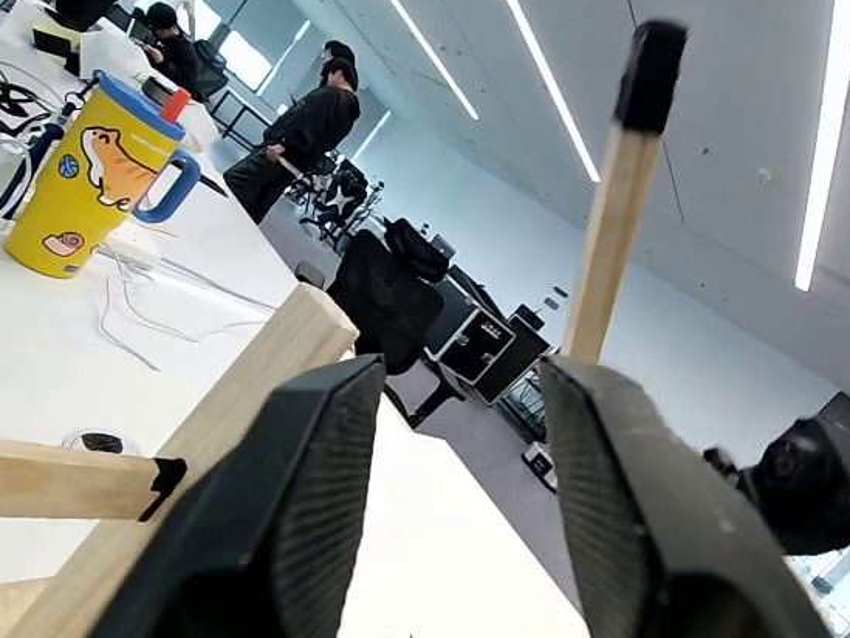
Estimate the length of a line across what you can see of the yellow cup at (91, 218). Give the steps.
Real span ≈ 20.8 cm
Endpoints: (54, 276), (159, 114)
Span in pixels = √((159 - 54)² + (276 - 114)²) = 193 px
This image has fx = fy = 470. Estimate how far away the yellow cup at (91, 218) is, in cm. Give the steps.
Depth = focal length · real span / span in pixels = 470 · 20.8 / 193 = 50.7 cm
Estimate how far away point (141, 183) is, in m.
0.51
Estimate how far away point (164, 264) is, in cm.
71.5
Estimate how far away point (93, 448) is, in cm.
35.6
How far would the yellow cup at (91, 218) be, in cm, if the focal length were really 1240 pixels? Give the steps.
Depth = focal length · real span / span in pixels = 1240 · 20.8 / 193 = 133.6 cm
